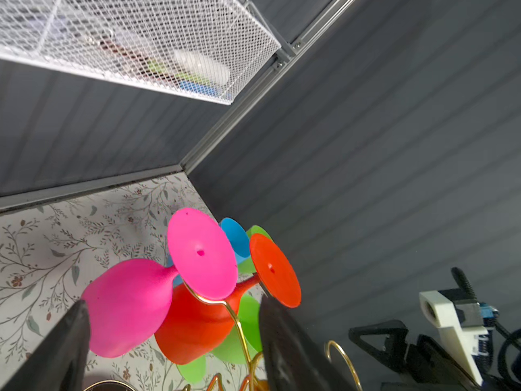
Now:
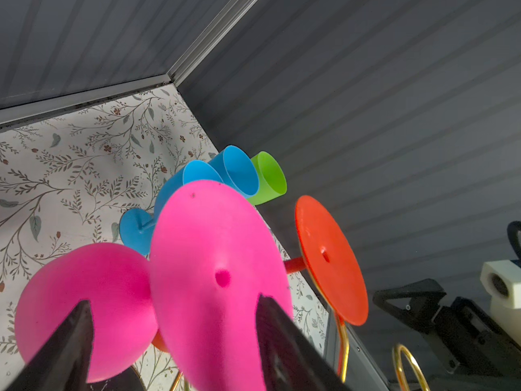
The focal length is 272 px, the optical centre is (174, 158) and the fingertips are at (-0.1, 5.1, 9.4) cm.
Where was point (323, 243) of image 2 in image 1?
[270, 261]
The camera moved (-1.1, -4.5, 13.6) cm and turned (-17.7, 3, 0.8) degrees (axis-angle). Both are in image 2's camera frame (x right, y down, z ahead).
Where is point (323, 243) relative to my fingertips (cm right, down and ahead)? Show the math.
Same point in image 1: (270, 261)
Lens distortion: small
Without the rotation = (270, 261) rotated by (17.7, -3, -0.8) degrees = (250, 170)
Parallax in x = 250 - 323 = -73 px
Pixels from centre = 250 - 174 = 76 px
Depth = (focal length · move right - pixels from centre · move ahead) / parallax = (272 · (-1.1) - 76 · 13.6) / (-73) = (-299.2 - 1033.6) / (-73) = -1332.8 / (-73) = 18.3 cm
Right of the camera ≈ 10.1 cm
Down from the camera ≈ 5.4 cm
Offset = (right, down, depth) - fingertips = (10.1, 5.4, 18.3) - (-0.1, 5.1, 9.4) = (10.2, 0.3, 8.9) cm
Between the fingers? no
